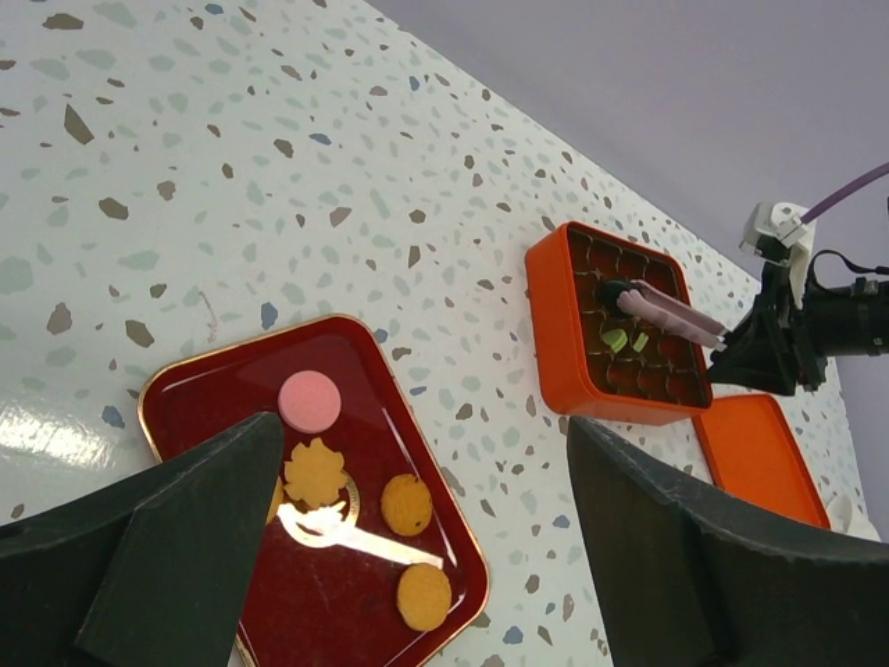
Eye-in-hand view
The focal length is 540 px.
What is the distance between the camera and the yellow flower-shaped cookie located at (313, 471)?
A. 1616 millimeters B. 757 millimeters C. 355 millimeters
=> C. 355 millimeters
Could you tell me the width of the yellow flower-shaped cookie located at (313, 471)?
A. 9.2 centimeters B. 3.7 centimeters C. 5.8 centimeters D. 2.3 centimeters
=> B. 3.7 centimeters
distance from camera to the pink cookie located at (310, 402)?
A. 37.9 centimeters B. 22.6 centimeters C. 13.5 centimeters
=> A. 37.9 centimeters
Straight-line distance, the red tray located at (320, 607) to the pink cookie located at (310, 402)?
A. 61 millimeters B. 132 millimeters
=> B. 132 millimeters
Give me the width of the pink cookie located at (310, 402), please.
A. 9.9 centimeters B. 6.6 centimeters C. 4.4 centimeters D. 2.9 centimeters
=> C. 4.4 centimeters
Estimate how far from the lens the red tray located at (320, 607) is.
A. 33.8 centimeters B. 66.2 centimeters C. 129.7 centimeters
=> A. 33.8 centimeters
